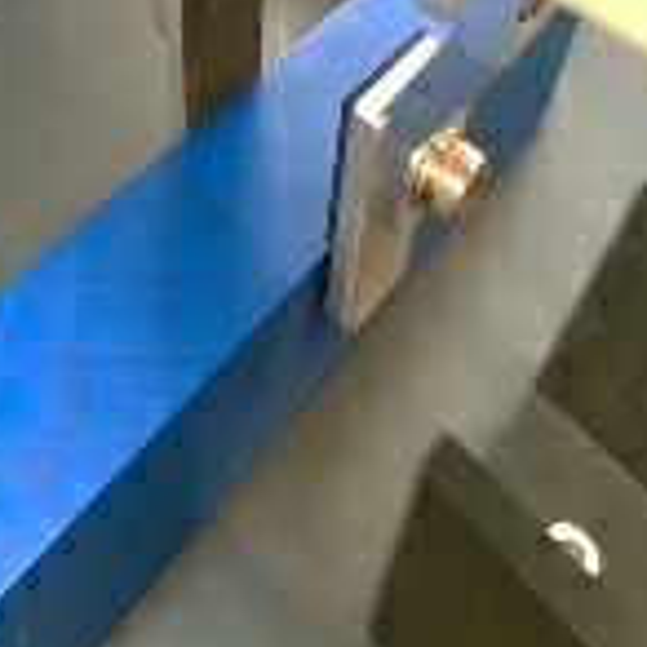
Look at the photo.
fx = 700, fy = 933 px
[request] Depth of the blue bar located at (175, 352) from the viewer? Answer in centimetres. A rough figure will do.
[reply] The camera's distance to the blue bar located at (175, 352) comes out to 14 centimetres.
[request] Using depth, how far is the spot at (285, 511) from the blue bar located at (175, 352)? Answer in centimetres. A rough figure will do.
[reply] Measured point to point, the spot at (285, 511) and the blue bar located at (175, 352) are 4 centimetres apart.
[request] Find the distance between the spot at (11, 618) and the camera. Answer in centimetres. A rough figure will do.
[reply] The z-distance from the camera to the spot at (11, 618) is 11 centimetres.
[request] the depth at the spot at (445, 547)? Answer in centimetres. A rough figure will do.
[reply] The image puts the spot at (445, 547) at a depth of 10 centimetres.
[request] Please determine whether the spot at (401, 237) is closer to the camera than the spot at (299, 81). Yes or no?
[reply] Yes.
